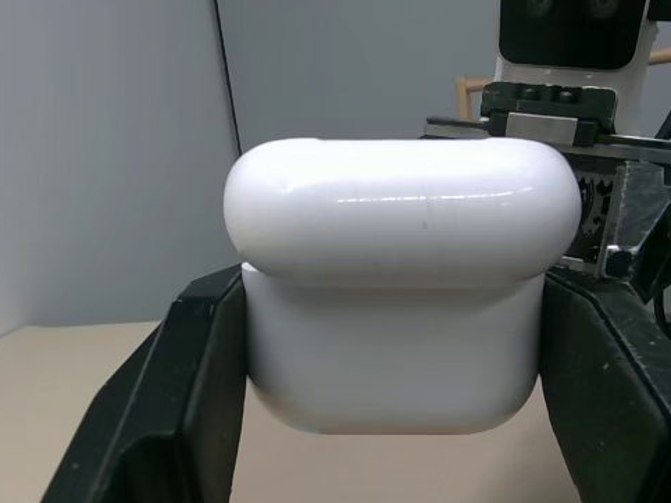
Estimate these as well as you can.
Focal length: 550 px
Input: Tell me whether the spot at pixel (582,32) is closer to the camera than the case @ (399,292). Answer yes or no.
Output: no
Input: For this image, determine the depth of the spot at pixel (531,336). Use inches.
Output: I'd estimate 3.4 inches.
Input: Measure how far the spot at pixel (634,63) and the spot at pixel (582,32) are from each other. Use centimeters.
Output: I'd say 1.6 centimeters.
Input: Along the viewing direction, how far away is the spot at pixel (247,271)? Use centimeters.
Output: About 8.8 centimeters from the camera.
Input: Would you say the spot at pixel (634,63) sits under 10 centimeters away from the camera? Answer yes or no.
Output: no
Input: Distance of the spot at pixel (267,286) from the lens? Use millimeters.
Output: The camera is 86 millimeters from the spot at pixel (267,286).
